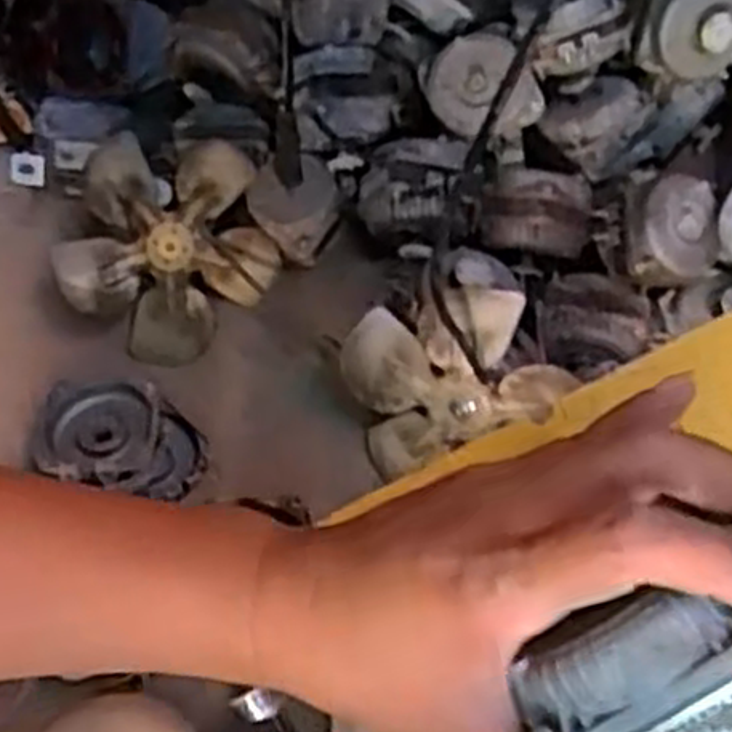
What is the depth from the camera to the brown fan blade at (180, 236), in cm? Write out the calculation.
Edge pixels: (190, 142), (189, 363)
Actual size across the view ≈ 18.1 cm
Size in the image = √((190 - 189)² + (363 - 142)²) = 221 px
Focal length ≈ 1150 px
Distance from the camera = focal length × actual size / size in the image = 1150 × 18.1 / 221 = 94.2 cm
